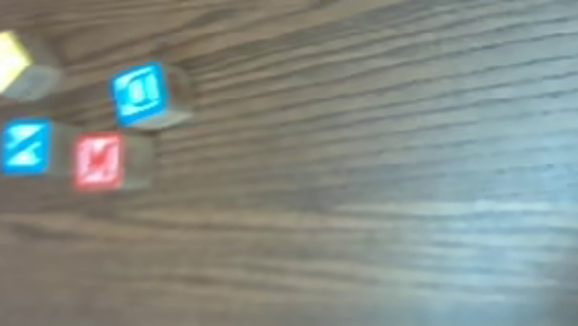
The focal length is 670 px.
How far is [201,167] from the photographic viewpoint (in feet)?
1.352

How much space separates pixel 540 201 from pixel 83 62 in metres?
0.301

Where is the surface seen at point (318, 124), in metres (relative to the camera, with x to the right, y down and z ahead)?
(0.018, -0.022, 0.382)

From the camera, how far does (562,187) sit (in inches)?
12.70

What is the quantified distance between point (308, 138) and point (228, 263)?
8.7 cm

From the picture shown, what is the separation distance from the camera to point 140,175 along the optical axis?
41.5 centimetres

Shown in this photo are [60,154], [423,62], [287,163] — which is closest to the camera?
[423,62]

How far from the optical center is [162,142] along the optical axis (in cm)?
42.5

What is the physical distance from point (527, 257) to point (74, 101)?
29.9cm

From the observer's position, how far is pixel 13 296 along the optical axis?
464 mm

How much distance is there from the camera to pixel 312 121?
38.4 cm

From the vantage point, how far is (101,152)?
1.325 feet

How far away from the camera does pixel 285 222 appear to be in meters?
0.387

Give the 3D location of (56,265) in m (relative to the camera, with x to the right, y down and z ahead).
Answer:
(-0.142, 0.064, 0.451)

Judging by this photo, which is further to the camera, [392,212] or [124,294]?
[124,294]

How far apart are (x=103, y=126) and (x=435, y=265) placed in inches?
8.99

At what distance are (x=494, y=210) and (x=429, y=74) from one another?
3.22 inches

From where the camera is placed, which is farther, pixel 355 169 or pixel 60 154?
pixel 60 154

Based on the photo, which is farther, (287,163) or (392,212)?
(287,163)

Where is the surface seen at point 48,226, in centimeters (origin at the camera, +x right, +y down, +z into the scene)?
(-14.9, 4.0, 45.6)

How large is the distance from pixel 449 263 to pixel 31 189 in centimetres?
27.7

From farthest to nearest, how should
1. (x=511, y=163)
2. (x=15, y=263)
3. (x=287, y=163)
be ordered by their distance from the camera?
1. (x=15, y=263)
2. (x=287, y=163)
3. (x=511, y=163)

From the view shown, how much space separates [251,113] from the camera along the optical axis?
0.401 metres
